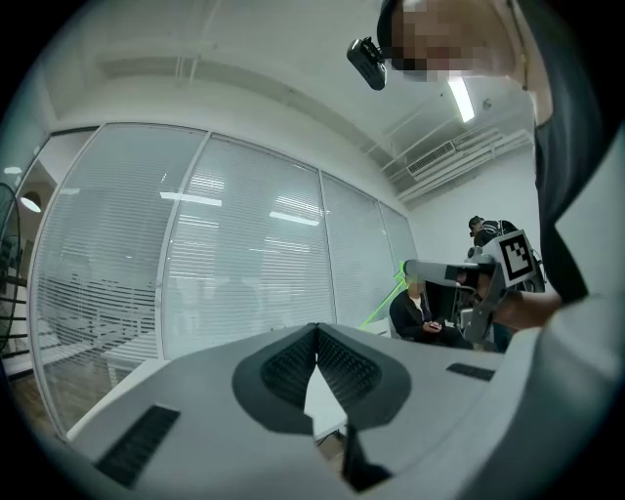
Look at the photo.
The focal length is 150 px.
Input: What distance is the spot at (354, 277) from the camera at?
Output: 1.30 metres.
Input: how much further back is the spot at (362, 161) compared to the spot at (313, 241)
Output: 1.20 metres.
Input: Which one is deeper in the image, the spot at (362, 137) or the spot at (337, 167)?
Output: The spot at (362, 137).
Input: the camera and the spot at (292, 192) more than 2 metres apart?
Output: No.
Input: What depth does the camera see the spot at (394, 236) at?
Output: 2.09 metres.
Input: what's the real distance the spot at (292, 192) to the spot at (362, 137)
Output: 2.33 metres.
Input: distance the spot at (313, 241) and the spot at (354, 277)
Output: 0.51 metres.
